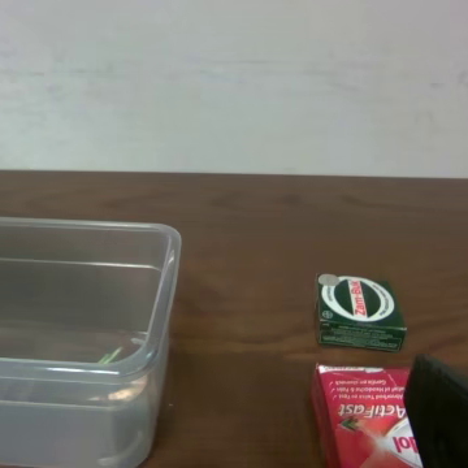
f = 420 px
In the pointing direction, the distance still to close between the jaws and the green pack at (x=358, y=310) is 7.8 inches.
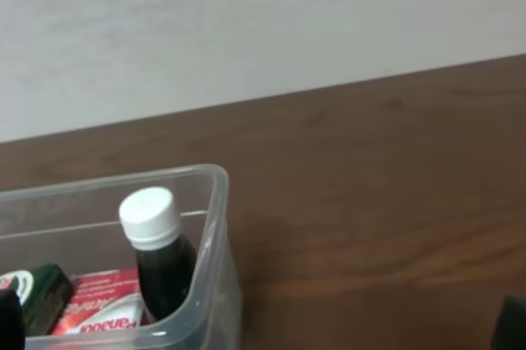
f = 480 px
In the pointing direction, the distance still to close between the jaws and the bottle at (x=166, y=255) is 5.1 inches.
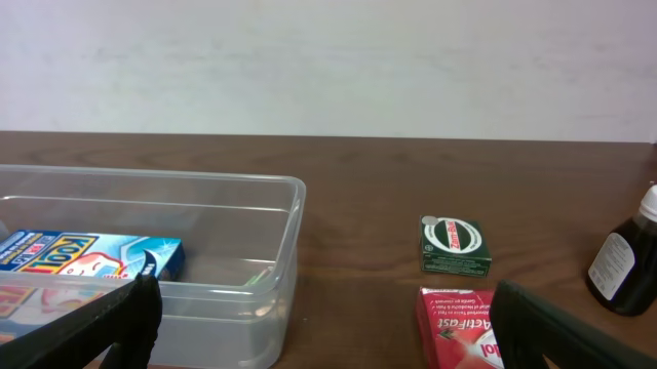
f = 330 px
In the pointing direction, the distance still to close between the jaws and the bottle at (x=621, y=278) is 5.7 inches.
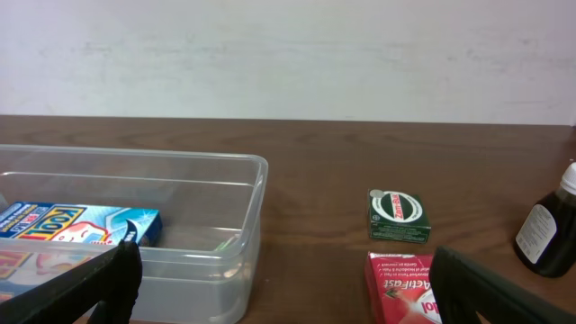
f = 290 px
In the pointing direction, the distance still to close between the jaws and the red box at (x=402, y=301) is 3.5 inches.
